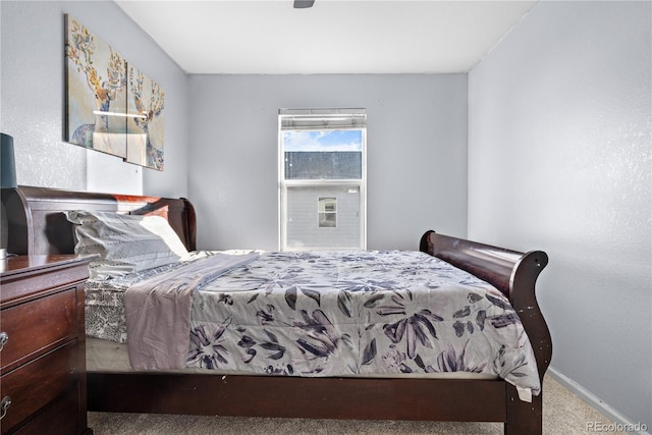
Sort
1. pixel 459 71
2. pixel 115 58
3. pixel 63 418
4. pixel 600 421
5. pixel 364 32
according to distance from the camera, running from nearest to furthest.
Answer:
pixel 63 418
pixel 600 421
pixel 115 58
pixel 364 32
pixel 459 71

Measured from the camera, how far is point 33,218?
1522 mm

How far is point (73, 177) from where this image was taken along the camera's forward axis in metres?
1.87

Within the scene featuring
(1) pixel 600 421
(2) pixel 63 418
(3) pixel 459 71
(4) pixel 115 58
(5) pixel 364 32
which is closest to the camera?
(2) pixel 63 418

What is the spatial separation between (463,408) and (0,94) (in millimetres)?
2481

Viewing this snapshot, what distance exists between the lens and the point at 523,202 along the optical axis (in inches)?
93.3

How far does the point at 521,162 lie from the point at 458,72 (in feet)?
4.77

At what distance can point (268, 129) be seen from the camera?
11.1 ft

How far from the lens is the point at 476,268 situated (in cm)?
170

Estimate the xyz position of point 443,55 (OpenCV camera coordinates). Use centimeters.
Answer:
(112, -154, 298)

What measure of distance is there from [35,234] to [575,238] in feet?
9.44

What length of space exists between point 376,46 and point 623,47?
69.0 inches

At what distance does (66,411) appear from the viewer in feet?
3.90

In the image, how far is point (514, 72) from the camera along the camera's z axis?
2.52 meters

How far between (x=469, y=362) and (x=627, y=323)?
2.98 ft

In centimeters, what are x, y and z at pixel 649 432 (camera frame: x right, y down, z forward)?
(144, 96, 140)

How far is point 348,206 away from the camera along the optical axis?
3.49 meters

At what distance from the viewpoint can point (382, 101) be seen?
3.37 metres

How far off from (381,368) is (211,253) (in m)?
1.86

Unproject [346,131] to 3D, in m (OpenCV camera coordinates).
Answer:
(0.23, -0.93, 3.42)

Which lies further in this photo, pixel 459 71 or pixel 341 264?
pixel 459 71

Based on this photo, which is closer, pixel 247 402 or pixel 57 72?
pixel 247 402

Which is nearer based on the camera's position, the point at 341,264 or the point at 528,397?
the point at 528,397
